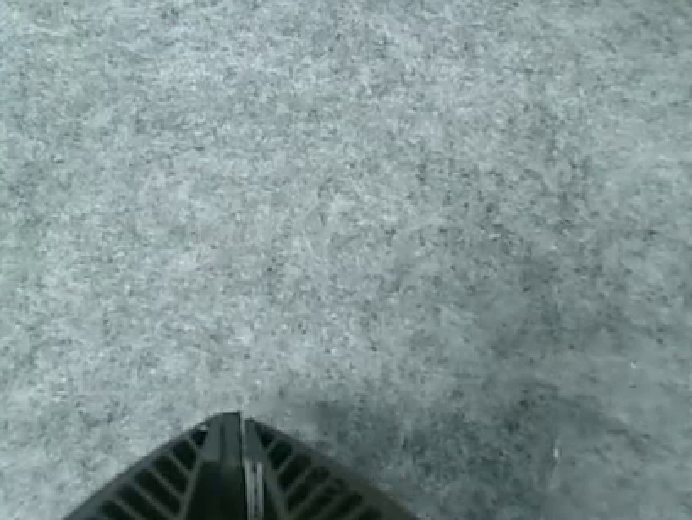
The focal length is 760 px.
Give me the range from the camera to the spot at pixel 200,77.
Options: 21 inches | 13 inches | 8 inches
Answer: 8 inches
Would the spot at pixel 635,322 be more than 10 inches from the camera in this shot?
Options: No | Yes
Answer: No
depth of the spot at pixel 691,43
Options: 65 inches | 33 inches | 9 inches | 17 inches
Answer: 9 inches
From this vantage point, how far off is the spot at pixel 396,276?
Options: 13 inches | 7 inches | 4 inches | 2 inches
Answer: 7 inches
